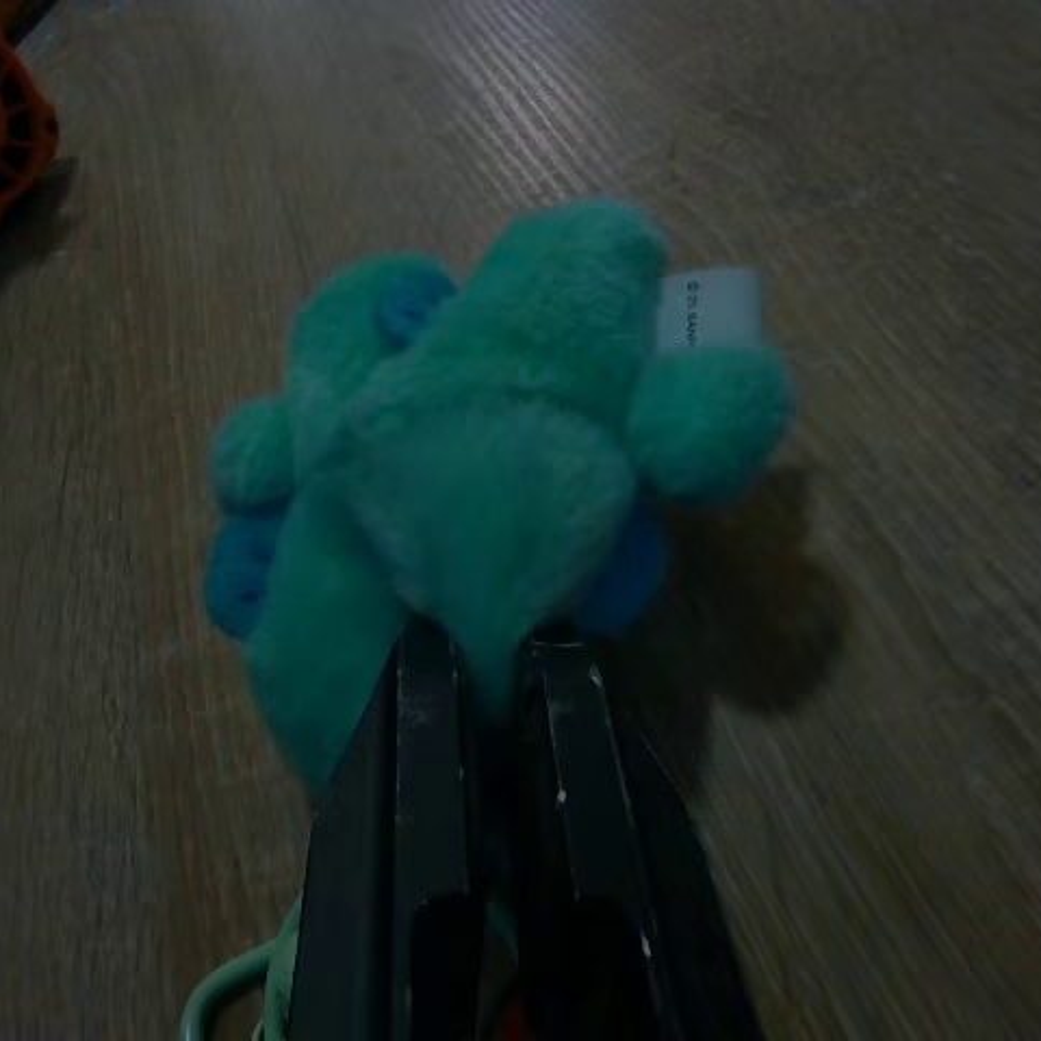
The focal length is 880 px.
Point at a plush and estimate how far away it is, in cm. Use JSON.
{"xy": [465, 460], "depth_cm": 9.9}
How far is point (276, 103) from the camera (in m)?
0.298
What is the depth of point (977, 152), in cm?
18.4
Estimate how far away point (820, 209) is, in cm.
19.1
